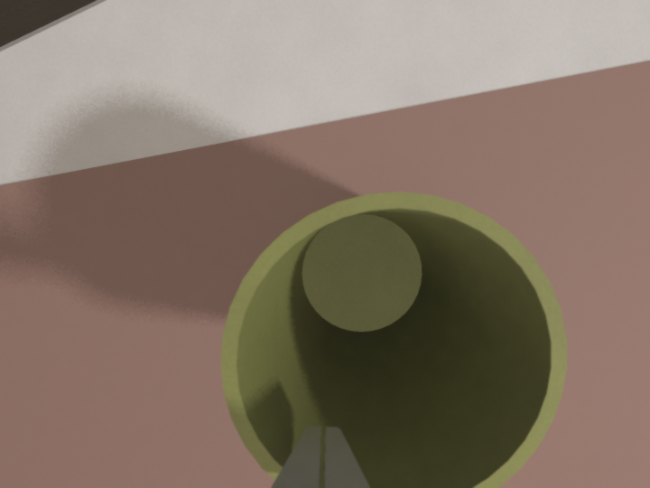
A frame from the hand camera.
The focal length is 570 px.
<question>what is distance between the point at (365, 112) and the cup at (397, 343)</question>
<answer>About 3.0 inches</answer>
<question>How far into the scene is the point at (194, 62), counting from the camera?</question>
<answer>About 7.3 inches</answer>
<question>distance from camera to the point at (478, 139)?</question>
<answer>About 7.4 inches</answer>
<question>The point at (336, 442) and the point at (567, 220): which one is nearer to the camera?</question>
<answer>The point at (336, 442)</answer>
